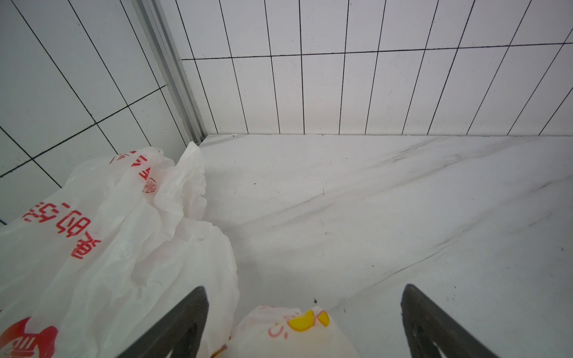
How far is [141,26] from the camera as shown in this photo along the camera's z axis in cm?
33.5

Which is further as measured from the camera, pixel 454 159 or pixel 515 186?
pixel 454 159

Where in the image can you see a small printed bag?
(294,331)

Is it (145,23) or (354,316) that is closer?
(354,316)

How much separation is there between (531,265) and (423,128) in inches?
10.94

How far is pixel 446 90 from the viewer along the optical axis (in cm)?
36.4

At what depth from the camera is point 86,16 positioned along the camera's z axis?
0.844 ft

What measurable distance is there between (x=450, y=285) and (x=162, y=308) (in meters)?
0.23

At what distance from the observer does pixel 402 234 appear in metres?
0.22

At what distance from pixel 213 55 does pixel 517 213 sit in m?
0.51

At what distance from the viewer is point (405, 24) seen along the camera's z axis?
31.9cm

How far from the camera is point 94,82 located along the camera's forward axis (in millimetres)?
268

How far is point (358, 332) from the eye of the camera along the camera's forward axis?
160mm

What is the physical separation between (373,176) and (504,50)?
11.46 inches

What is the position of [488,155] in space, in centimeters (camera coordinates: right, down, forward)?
(30.4, -3.6, 31.9)

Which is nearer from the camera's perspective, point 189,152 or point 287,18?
point 189,152

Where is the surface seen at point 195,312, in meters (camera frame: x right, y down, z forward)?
(-0.043, 0.053, 0.085)

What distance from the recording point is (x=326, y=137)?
38.4 cm
